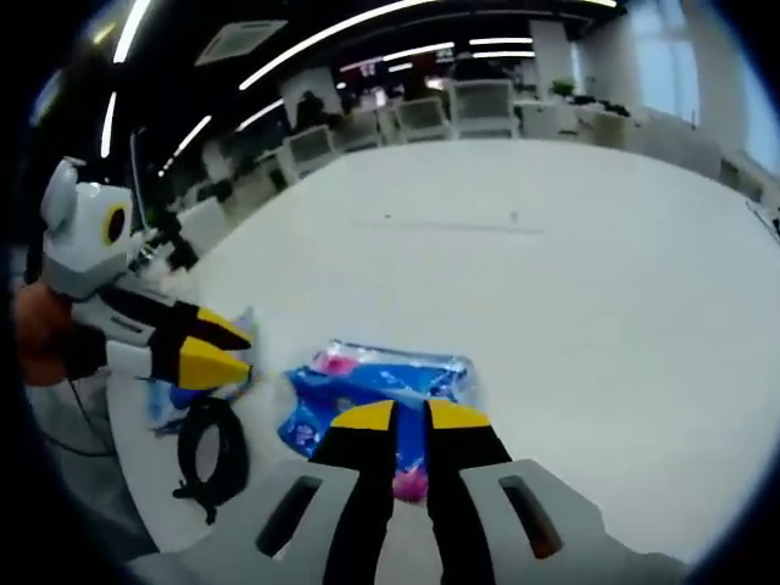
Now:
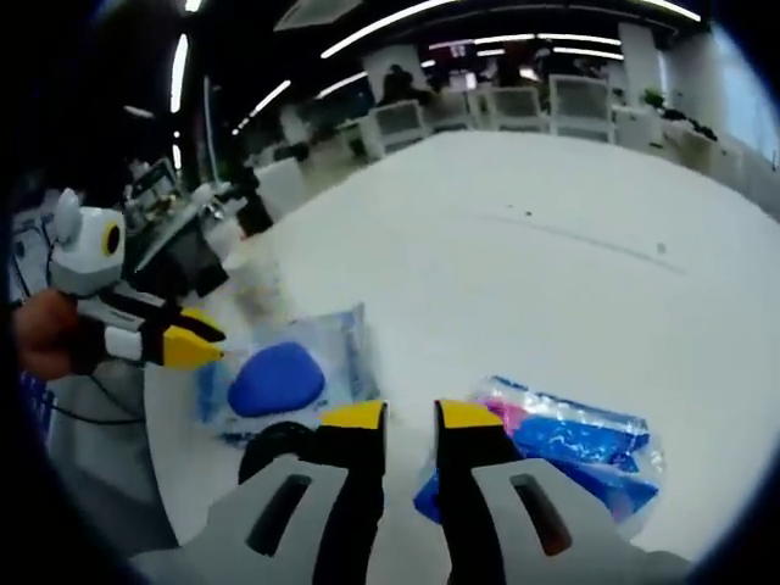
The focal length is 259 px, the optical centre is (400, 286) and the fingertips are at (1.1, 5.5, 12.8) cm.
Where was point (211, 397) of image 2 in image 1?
[157, 400]
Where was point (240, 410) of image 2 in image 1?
[177, 404]
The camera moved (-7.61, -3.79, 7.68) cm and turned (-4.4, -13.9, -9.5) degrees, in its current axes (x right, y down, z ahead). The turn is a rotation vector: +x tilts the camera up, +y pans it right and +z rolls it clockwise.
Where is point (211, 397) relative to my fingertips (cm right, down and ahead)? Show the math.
Match in image 1: (157, 400)
Lens distortion: large, but it mostly cancels out here
With the camera's turn undone = (157, 400) rotated by (4.4, 13.9, 9.5) degrees = (248, 331)
Shift in y = 331 - 397 = -66 px
Pixels from centre = 331 - 286 = 45 px
Depth = (focal length * move down - pixels from centre * move ahead) / shift = (259 * (-3.79) - 45 * 7.68) / (-66) = (-981.61 - 345.6) / (-66) = -1327.21 / (-66) = 20.1 cm
Right of the camera ~ -20.1 cm
Down from the camera ~ 11.8 cm
From the fingertips = (right, down, depth) - fingertips = (-20.1, 11.8, 20.1) - (1.1, 5.5, 12.8) = (-21.2, 6.3, 7.3) cm
Between the fingers? no
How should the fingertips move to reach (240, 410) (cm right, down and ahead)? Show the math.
Match in image 1: (177, 404)
Lens distortion: large, but it mostly cancels out here
With the camera's turn undone = (177, 404) rotated by (4.4, 13.9, 9.5) degrees = (261, 338)
Shift in y = 338 - 410 = -72 px
Pixels from centre = 338 - 286 = 52 px
Depth = (focal length * move down - pixels from centre * move ahead) / shift = (259 * (-3.79) - 52 * 7.68) / (-72) = (-981.61 - 399.36) / (-72) = -1380.97 / (-72) = 19.2 cm
Right of the camera ~ -15.3 cm
Down from the camera ~ 11.8 cm
From the fingertips = (right, down, depth) - fingertips = (-15.3, 11.8, 19.2) - (1.1, 5.5, 12.8) = (-16.4, 6.3, 6.4) cm
Between the fingers? no
